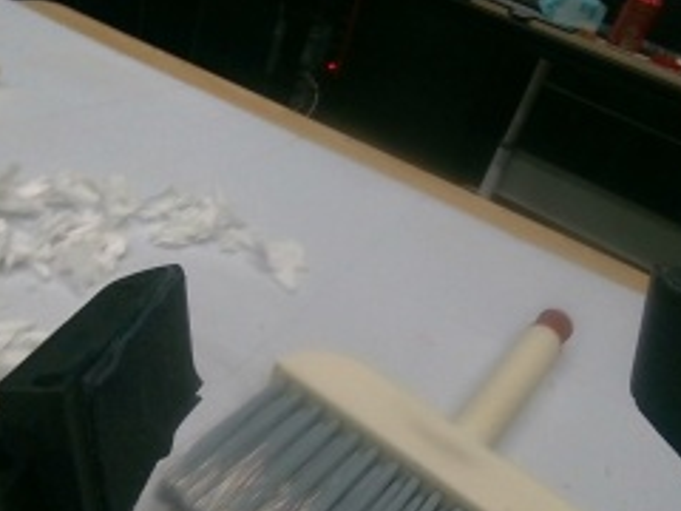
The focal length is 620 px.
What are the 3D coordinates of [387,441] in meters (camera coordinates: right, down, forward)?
(0.020, 0.078, 0.256)

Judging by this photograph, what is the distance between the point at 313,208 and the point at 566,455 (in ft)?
0.75

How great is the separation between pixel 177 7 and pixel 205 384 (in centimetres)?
153.1

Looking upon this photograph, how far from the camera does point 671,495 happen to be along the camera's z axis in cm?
28.4

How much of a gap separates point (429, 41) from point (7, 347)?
1739 mm

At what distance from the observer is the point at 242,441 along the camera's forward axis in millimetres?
242

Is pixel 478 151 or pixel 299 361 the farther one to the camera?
pixel 478 151

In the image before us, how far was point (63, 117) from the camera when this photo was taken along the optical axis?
44.3 cm

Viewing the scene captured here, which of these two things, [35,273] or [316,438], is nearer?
[316,438]

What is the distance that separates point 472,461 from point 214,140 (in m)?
0.33

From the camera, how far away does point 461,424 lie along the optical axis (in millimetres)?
279

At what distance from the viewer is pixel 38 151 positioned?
39.5cm

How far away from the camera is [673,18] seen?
1461 mm

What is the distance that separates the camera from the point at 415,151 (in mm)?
1935

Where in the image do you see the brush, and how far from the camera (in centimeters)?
[418, 489], 24.5 centimeters

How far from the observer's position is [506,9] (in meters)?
1.23

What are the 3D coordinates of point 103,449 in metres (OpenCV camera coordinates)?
(-0.026, 0.022, 0.069)

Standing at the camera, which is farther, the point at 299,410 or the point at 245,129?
the point at 245,129
